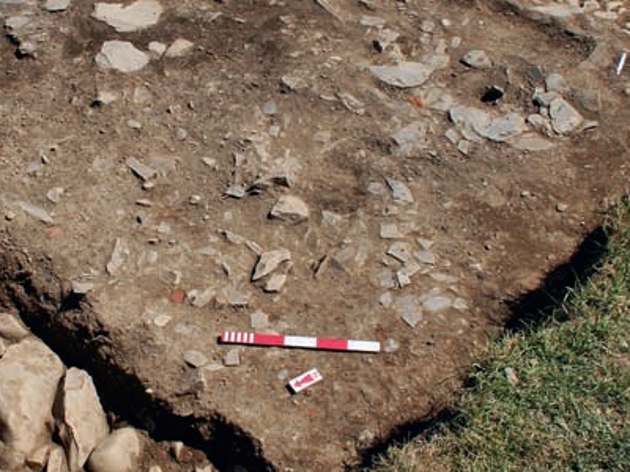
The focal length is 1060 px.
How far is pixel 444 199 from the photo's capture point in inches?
142

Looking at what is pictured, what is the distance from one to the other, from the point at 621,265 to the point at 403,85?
1112 millimetres

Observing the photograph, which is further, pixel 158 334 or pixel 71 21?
pixel 71 21

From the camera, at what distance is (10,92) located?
12.6 ft

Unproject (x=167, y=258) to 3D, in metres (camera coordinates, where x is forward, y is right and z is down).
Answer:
(3.33, -0.47, 0.07)

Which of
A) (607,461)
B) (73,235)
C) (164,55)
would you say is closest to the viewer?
(607,461)

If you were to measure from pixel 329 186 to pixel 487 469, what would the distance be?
1.19 meters

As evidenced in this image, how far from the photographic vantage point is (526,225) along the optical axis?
358 centimetres

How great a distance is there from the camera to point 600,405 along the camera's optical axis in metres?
2.95

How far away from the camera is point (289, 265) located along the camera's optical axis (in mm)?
3364

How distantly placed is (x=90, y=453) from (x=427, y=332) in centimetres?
105

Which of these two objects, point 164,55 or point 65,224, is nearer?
point 65,224

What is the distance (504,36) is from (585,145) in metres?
0.62

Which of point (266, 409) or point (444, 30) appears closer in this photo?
point (266, 409)

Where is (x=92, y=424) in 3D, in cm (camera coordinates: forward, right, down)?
(307, -65, 55)

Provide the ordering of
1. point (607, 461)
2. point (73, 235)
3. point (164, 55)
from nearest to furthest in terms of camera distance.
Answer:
point (607, 461) < point (73, 235) < point (164, 55)

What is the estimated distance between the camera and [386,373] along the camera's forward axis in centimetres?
313

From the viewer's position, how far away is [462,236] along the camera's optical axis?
11.5 ft

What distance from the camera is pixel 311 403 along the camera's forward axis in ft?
9.96

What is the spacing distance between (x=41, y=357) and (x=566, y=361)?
5.05ft

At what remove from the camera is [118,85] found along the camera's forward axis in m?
3.86

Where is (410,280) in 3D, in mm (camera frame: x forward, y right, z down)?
(3358, 292, 139)

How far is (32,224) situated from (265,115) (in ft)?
3.09
